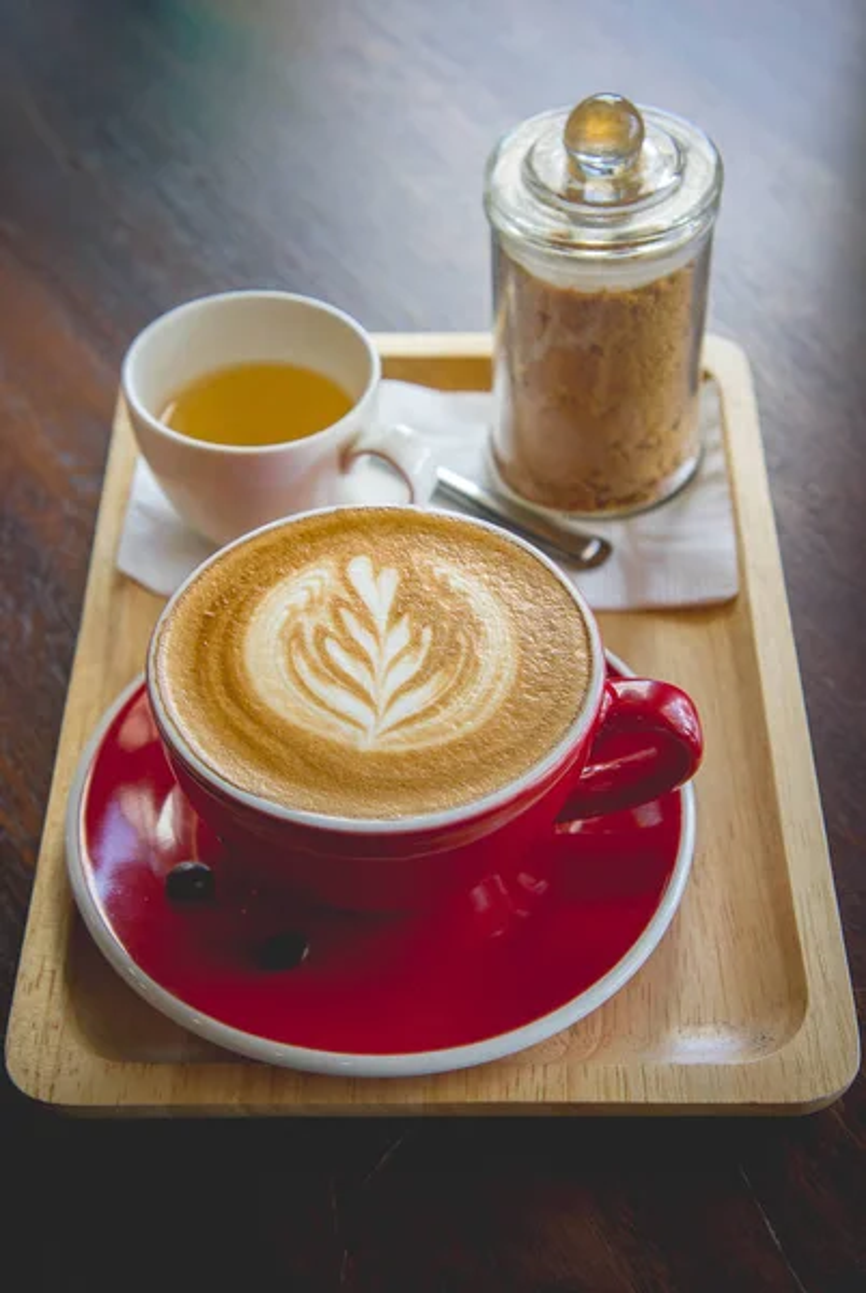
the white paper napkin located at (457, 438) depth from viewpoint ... 70 centimetres.
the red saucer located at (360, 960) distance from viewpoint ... 53 centimetres.
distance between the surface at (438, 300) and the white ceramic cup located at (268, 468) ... 17 centimetres.
